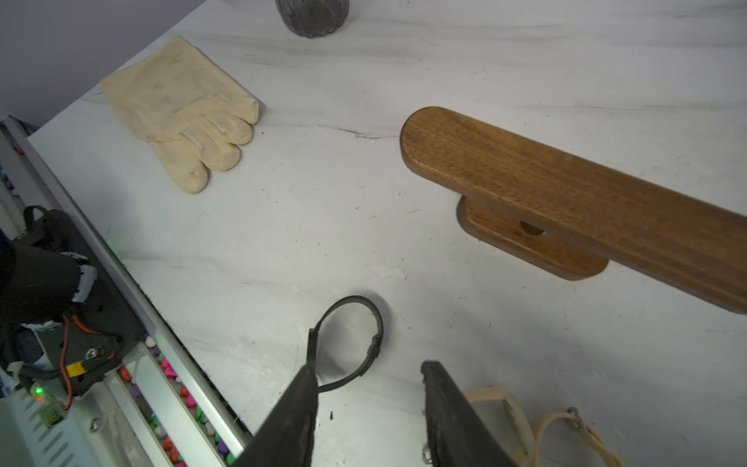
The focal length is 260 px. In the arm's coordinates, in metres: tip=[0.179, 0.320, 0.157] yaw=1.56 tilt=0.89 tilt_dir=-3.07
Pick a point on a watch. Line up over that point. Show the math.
Watch: at (374, 348)
Going straight down, the gripper lands at: (385, 364)
Offset right in the picture ~ -0.010 m
Offset up in the picture ~ 0.012 m
Picture right, in the arm's axes = (cos(yaw), sin(yaw)) = (cos(1.56), sin(1.56)) = (0.011, 1.000)
Picture up, in the arm's axes = (-sin(yaw), cos(yaw)) = (-1.000, 0.011)
Move = offset right * picture right + offset up * picture up = -0.010 * (0.011, 1.000) + 0.012 * (-1.000, 0.011) = (-0.012, -0.010) m
New position = tip + move = (0.179, 0.320) + (-0.012, -0.010) = (0.167, 0.310) m
Distance to move = sqrt((-0.012)**2 + (-0.010)**2) = 0.016 m
Lined up before the move (within 0.02 m)? 0.016 < 0.02, so yes
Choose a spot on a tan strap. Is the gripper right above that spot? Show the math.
Tan strap: at (487, 391)
Going straight down, the gripper lands at: (385, 364)
Offset right in the picture ~ 0.074 m
Offset up in the picture ~ -0.015 m
Picture right, in the arm's axes = (cos(yaw), sin(yaw)) = (cos(1.56), sin(1.56)) = (0.011, 1.000)
Picture up, in the arm's axes = (-sin(yaw), cos(yaw)) = (-1.000, 0.011)
Move = offset right * picture right + offset up * picture up = 0.074 * (0.011, 1.000) + (-0.015) * (-1.000, 0.011) = (0.016, 0.074) m
New position = tip + move = (0.179, 0.320) + (0.016, 0.074) = (0.195, 0.394) m
Distance to move = sqrt(0.016**2 + 0.074**2) = 0.076 m
Lined up (within 0.02 m)? 0.076 >= 0.02, so no
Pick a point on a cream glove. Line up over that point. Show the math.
Cream glove: at (182, 113)
Going straight down, the gripper lands at: (385, 364)
Offset right in the picture ~ -0.253 m
Offset up in the picture ~ 0.264 m
Picture right, in the arm's axes = (cos(yaw), sin(yaw)) = (cos(1.56), sin(1.56)) = (0.011, 1.000)
Picture up, in the arm's axes = (-sin(yaw), cos(yaw)) = (-1.000, 0.011)
Move = offset right * picture right + offset up * picture up = -0.253 * (0.011, 1.000) + 0.264 * (-1.000, 0.011) = (-0.267, -0.250) m
New position = tip + move = (0.179, 0.320) + (-0.267, -0.250) = (-0.088, 0.070) m
Distance to move = sqrt((-0.267)**2 + (-0.250)**2) = 0.366 m
Lined up before the move (within 0.02 m)? 0.366 >= 0.02, so no
